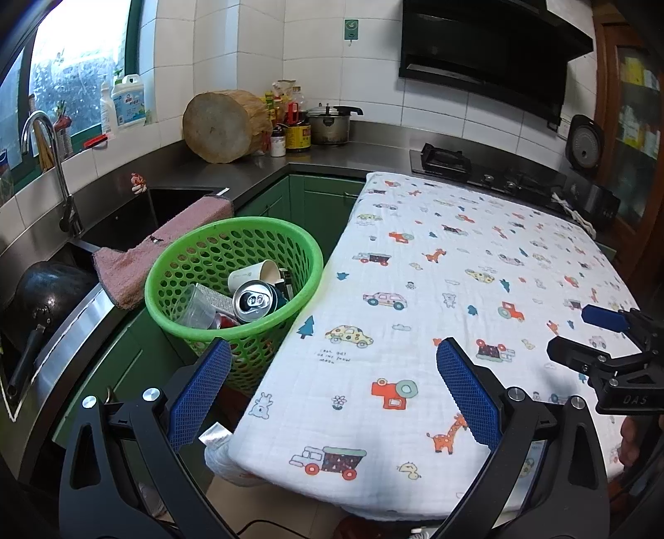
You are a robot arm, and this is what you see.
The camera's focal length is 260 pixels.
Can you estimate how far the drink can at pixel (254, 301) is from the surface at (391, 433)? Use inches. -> 8.2
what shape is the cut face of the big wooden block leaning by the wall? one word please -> round
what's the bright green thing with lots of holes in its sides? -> it's a plastic basket with some rubbish in it, including a can.
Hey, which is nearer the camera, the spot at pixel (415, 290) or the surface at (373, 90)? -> spot at pixel (415, 290)
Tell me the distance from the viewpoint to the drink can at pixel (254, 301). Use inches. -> 11.6
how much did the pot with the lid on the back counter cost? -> can't tell from the photo
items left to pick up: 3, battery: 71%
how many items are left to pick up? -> 3 items
